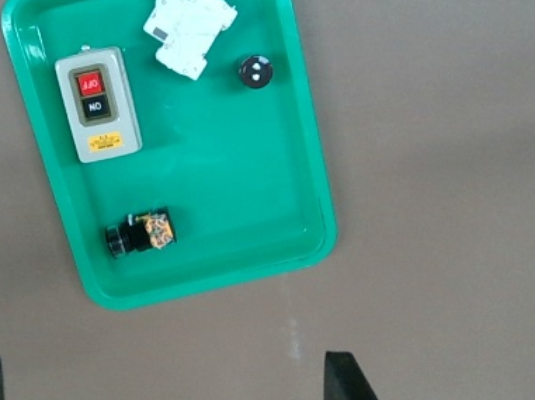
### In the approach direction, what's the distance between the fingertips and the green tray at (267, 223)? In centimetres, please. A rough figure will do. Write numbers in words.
forty-one centimetres

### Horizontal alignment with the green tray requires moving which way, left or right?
right

